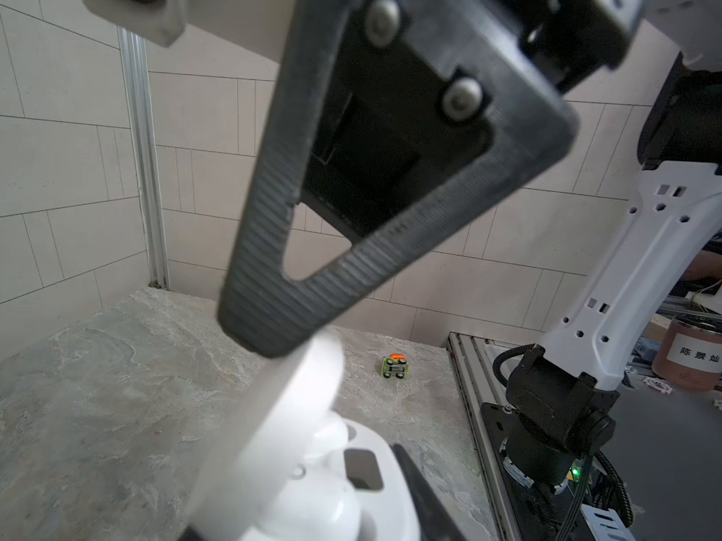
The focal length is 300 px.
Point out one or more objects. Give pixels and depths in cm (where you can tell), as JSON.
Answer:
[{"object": "open lid", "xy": [291, 411]}, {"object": "green-and-orange toy car", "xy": [395, 366], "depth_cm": 52.6}]

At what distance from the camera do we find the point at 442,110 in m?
0.07

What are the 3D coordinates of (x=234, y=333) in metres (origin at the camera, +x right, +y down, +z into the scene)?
(-0.026, 0.012, 0.059)

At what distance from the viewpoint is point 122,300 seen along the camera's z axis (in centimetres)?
59.9

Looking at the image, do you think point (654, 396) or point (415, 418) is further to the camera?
point (654, 396)

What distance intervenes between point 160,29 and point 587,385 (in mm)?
401

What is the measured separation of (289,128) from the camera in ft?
0.20

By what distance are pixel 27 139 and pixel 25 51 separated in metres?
0.12

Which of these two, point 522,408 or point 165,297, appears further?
point 165,297

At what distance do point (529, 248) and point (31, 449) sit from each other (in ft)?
2.69

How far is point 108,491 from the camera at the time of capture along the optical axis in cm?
27.2

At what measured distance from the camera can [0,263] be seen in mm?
397

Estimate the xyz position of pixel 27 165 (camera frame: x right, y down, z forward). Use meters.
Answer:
(-0.530, -0.159, 0.422)

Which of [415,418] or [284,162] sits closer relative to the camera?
[284,162]

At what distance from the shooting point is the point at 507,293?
0.67 meters

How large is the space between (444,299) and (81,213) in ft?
2.46

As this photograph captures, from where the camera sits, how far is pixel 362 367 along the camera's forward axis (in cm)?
53.8

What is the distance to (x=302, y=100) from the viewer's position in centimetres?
6.3
